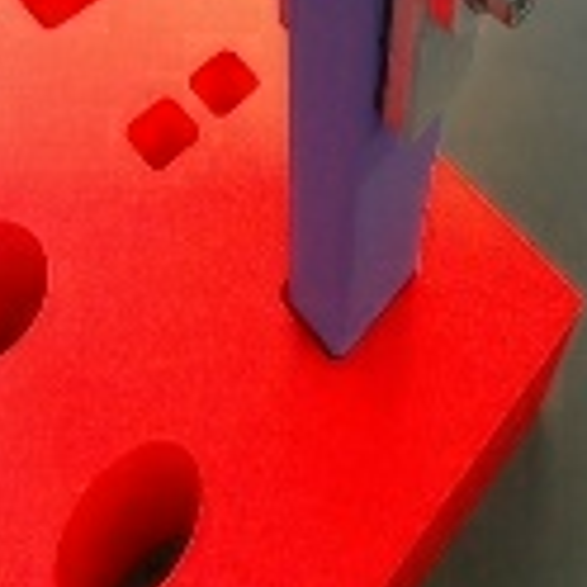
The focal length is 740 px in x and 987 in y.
Query: Judging by depth only, is the surface at (120,2) nearer to the viewer than the surface at (229,485)? (Y/N)
Result: N.
Query: Need the camera-distance difference: the surface at (239,466) minus the surface at (314,2). No need to be exact. Tell me briefly.
Result: That's about 5 cm.
Query: Which sits in front relative to the camera, the surface at (456,537) or the surface at (471,385)? Tell me briefly.
Result: Going with the surface at (471,385).
Query: Where along the depth axis is the surface at (40,177), counting from the camera? No need to be exact. Tell me briefly.
Result: 22 cm, roughly.
Query: What's the 3D distance the surface at (314,2) to the surface at (239,466)? No need to be exact. Tell me briefly.
Result: Straight line: 9 cm.
